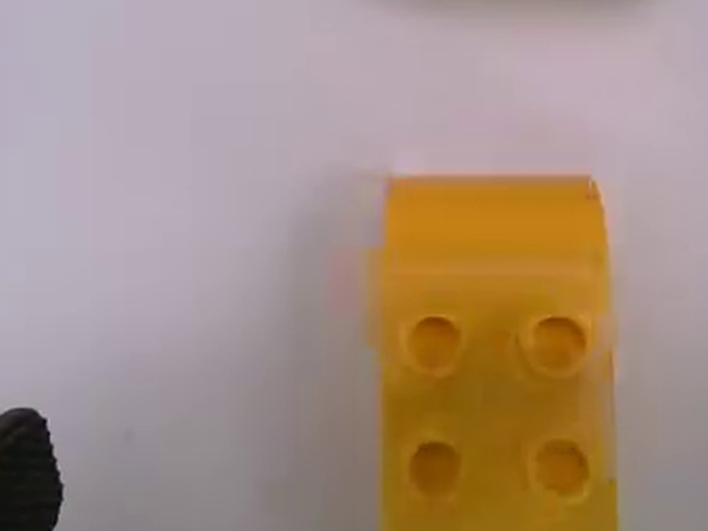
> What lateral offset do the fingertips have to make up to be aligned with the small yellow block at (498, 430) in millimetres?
7 mm right
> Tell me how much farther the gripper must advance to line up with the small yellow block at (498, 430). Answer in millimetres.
approx. 10 mm
